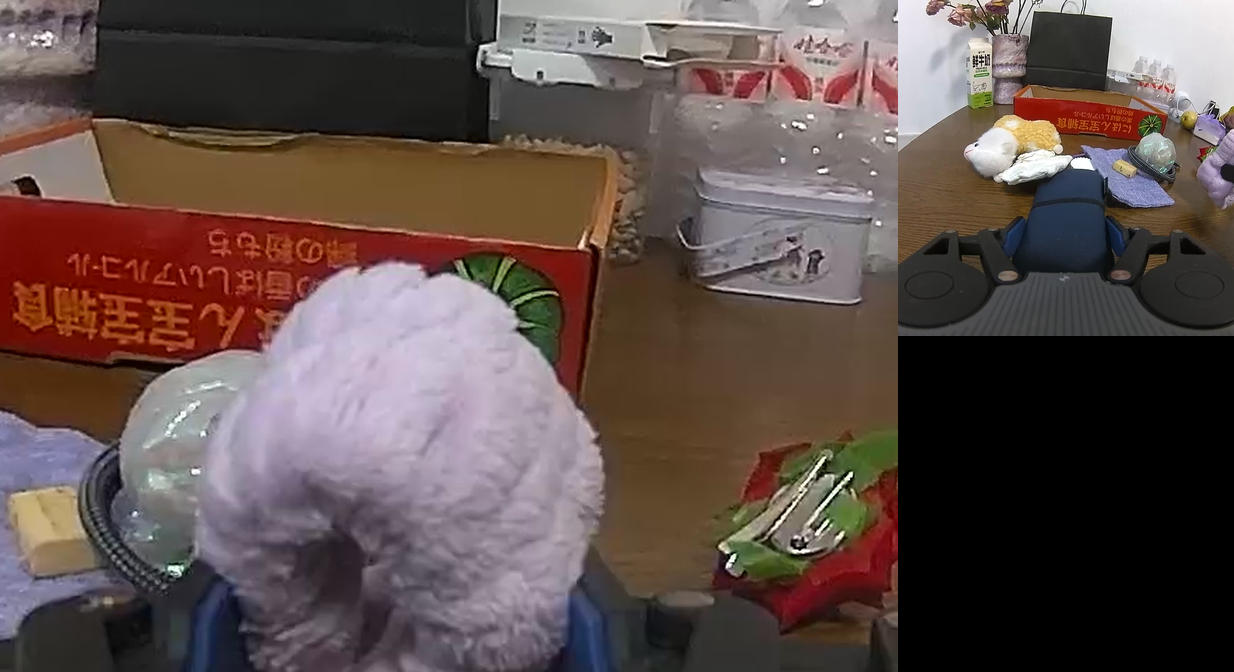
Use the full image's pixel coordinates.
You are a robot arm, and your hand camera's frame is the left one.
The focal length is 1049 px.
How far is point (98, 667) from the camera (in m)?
0.084
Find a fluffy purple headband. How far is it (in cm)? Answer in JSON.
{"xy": [398, 501], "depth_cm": 10.8}
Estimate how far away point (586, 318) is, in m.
0.373
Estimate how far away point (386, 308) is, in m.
0.122
